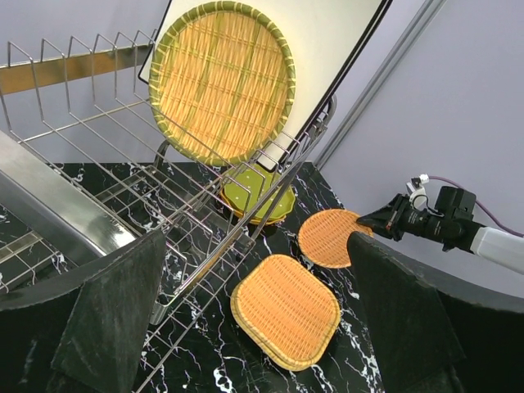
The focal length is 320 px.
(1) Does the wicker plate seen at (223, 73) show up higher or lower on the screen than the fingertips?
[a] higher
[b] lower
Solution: a
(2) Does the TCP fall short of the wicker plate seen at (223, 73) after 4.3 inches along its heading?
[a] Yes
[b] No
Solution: a
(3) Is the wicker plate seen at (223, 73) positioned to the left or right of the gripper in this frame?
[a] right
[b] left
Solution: b
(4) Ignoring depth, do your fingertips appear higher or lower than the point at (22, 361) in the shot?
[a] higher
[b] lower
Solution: a
